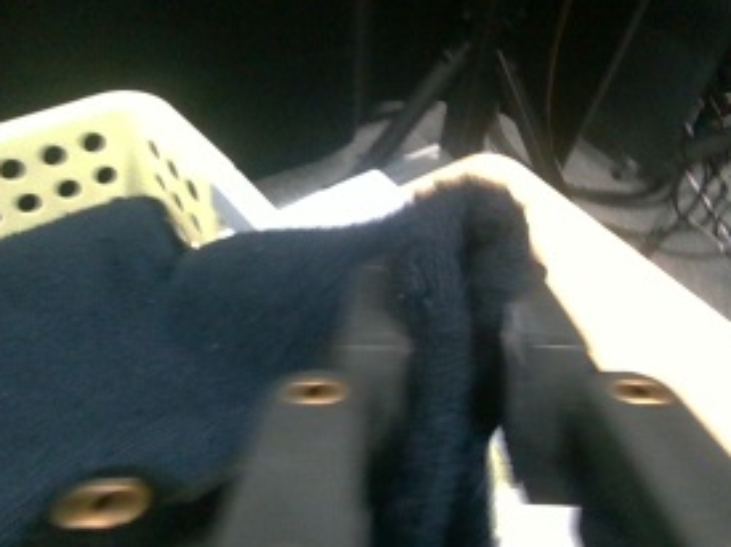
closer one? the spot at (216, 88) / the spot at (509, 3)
the spot at (216, 88)

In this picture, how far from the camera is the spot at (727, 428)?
0.249 metres

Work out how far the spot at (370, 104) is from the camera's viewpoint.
1.203 metres

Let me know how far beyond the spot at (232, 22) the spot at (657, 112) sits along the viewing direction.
0.350 metres

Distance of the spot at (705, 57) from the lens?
1.122 metres

